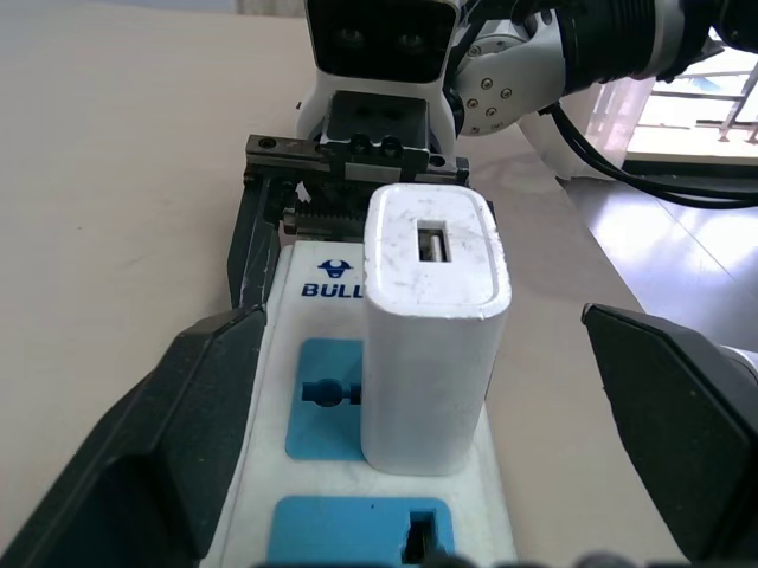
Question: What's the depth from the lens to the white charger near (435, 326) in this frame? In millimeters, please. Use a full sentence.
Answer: Along the camera's viewing axis, the white charger near (435, 326) is 83 millimeters out.

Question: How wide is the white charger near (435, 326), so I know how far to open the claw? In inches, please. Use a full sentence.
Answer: Side to side, the width of the white charger near (435, 326) is about 1.0 inches.

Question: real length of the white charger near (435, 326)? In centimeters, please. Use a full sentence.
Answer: Lengthwise, the white charger near (435, 326) comes in at around 6.7 centimeters.

